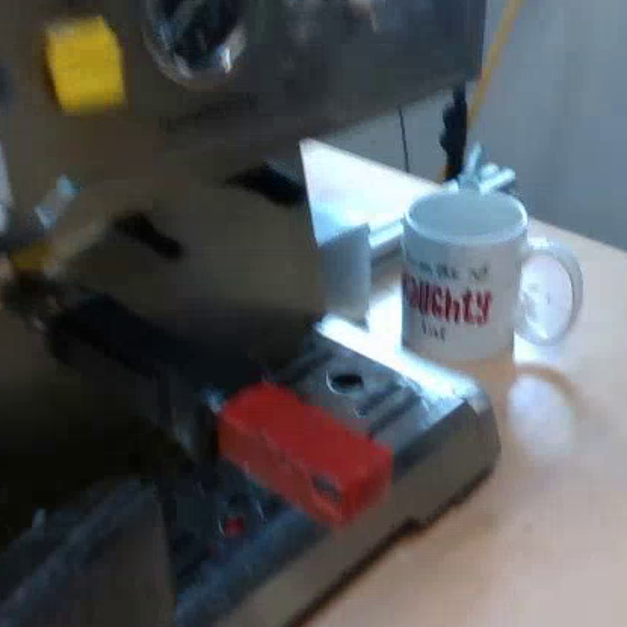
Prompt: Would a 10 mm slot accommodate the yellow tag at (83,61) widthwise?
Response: No

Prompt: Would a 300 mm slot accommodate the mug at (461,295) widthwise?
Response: Yes

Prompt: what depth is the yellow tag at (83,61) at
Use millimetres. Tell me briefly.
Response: Somewhere near 247 mm.

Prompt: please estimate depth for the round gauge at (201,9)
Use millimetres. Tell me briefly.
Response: Approximately 277 mm.

